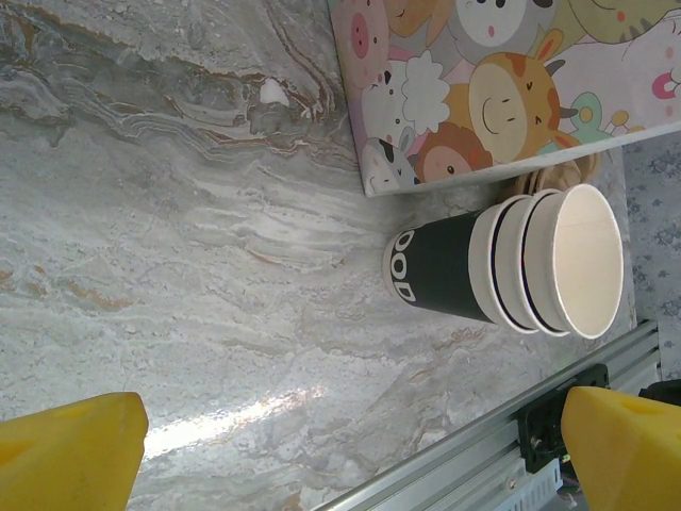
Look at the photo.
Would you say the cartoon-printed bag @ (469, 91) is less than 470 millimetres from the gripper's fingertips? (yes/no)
yes
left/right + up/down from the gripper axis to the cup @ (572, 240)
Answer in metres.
right by 0.134, down by 0.027
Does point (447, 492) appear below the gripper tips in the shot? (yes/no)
yes
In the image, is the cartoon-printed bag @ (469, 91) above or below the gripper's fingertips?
above
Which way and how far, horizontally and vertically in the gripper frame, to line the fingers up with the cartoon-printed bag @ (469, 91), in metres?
right by 0.064, up by 0.055
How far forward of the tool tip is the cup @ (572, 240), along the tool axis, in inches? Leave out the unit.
6.4
